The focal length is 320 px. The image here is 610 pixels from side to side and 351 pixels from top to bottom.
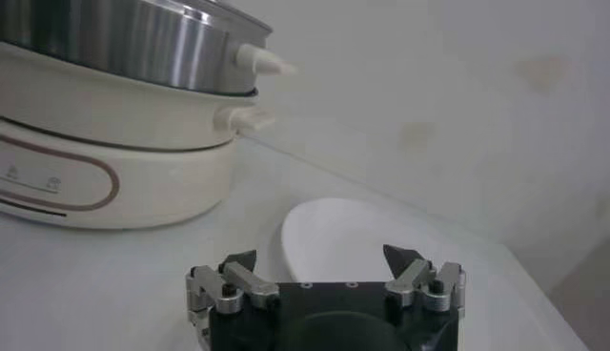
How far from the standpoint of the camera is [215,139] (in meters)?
0.321

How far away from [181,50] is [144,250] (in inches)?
7.22

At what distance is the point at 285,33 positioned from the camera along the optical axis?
0.636 m

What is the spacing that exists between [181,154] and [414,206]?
0.507 meters

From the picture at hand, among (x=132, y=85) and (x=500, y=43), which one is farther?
(x=500, y=43)

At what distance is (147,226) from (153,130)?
0.101m

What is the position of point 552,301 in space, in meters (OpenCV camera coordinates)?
(0.506, 0.248, 0.641)

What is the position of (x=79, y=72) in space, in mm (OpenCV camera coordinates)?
(-162, -78, 221)

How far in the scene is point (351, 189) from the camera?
62.7cm

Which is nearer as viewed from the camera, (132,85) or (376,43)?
(132,85)

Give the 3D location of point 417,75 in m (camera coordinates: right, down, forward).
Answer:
(0.209, -0.199, 0.591)

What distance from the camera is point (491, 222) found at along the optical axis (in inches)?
24.93

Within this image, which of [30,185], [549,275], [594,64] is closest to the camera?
[30,185]

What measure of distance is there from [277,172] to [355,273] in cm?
27.4

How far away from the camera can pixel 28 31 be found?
0.688 ft

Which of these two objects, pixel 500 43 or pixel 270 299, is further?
pixel 500 43

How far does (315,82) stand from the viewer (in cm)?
64.0

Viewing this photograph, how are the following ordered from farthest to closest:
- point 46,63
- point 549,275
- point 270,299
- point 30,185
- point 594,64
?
1. point 549,275
2. point 594,64
3. point 30,185
4. point 46,63
5. point 270,299

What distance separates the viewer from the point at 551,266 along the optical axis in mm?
626

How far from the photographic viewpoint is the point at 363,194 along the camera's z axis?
62.7cm

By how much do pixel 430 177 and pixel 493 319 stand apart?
0.318 metres

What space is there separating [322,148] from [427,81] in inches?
9.50

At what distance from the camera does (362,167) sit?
664 millimetres
